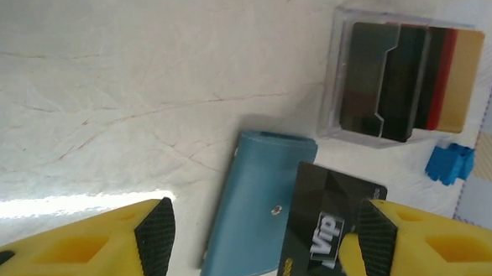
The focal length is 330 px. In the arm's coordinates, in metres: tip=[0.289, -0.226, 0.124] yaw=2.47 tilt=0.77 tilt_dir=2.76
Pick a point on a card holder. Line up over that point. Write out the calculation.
Card holder: pixel (248, 227)
Going straight down, the gripper lands at: (124, 124)
Error right in the image ≈ 0.069 m
Error up in the image ≈ -0.088 m
Image right, in the arm's axes = (cos(yaw), sin(yaw)) = (cos(2.47), sin(2.47)) = (-0.783, 0.622)
Image up, in the arm's axes = (-sin(yaw), cos(yaw)) = (-0.622, -0.783)
Move = error right · image right + error up · image up = 0.069 · (-0.783, 0.622) + (-0.088) · (-0.622, -0.783) = (0.001, 0.112) m
New position = tip + move = (0.289, -0.226) + (0.001, 0.112) = (0.290, -0.114) m
Length of the move = √(0.001² + 0.112²) = 0.112 m
Lined up before the move (within 0.02 m)? 0.112 ≥ 0.02, so no
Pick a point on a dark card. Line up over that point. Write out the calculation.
Dark card: pixel (327, 195)
Going straight down, the gripper lands at: (124, 124)
Error right in the image ≈ 0.093 m
Error up in the image ≈ -0.053 m
Image right, in the arm's axes = (cos(yaw), sin(yaw)) = (cos(2.47), sin(2.47)) = (-0.783, 0.622)
Image up, in the arm's axes = (-sin(yaw), cos(yaw)) = (-0.622, -0.783)
Move = error right · image right + error up · image up = 0.093 · (-0.783, 0.622) + (-0.053) · (-0.622, -0.783) = (-0.040, 0.099) m
New position = tip + move = (0.289, -0.226) + (-0.040, 0.099) = (0.249, -0.127) m
Length of the move = √((-0.040)² + 0.099²) = 0.107 m
Lined up before the move (within 0.02 m)? 0.107 ≥ 0.02, so no
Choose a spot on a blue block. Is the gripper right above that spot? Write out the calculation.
Blue block: pixel (450, 163)
Going straight down, the gripper lands at: (124, 124)
Error right in the image ≈ 0.402 m
Error up in the image ≈ -0.146 m
Image right, in the arm's axes = (cos(yaw), sin(yaw)) = (cos(2.47), sin(2.47)) = (-0.783, 0.622)
Image up, in the arm's axes = (-sin(yaw), cos(yaw)) = (-0.622, -0.783)
Move = error right · image right + error up · image up = 0.402 · (-0.783, 0.622) + (-0.146) · (-0.622, -0.783) = (-0.224, 0.364) m
New position = tip + move = (0.289, -0.226) + (-0.224, 0.364) = (0.065, 0.138) m
Length of the move = √((-0.224)² + 0.364²) = 0.427 m
Lined up (within 0.02 m)? 0.427 ≥ 0.02, so no
